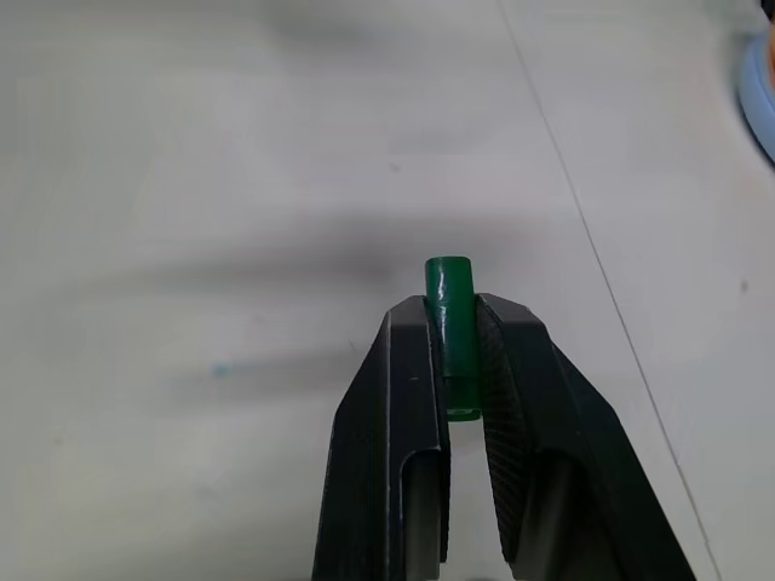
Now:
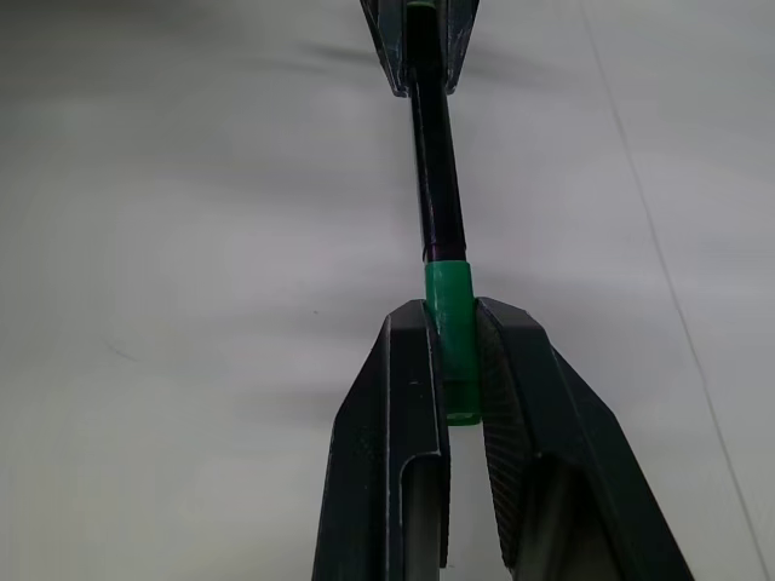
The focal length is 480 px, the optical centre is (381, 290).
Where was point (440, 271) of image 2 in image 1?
moved
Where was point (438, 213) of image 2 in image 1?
moved
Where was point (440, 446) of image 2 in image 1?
on the gripper
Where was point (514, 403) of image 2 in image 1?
on the gripper
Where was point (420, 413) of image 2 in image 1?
on the gripper
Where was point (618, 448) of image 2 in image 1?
on the gripper
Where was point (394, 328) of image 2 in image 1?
on the gripper
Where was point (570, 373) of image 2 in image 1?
on the gripper
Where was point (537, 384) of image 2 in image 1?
on the gripper
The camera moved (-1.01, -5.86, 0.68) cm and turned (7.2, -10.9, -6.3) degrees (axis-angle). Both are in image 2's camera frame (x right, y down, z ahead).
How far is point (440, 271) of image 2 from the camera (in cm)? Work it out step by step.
Same point in image 1: it moved, so can't triangulate
Estimated depth: about 9.9 cm
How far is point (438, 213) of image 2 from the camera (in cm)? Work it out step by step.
Same point in image 1: it moved, so can't triangulate
Estimated depth: about 10.7 cm
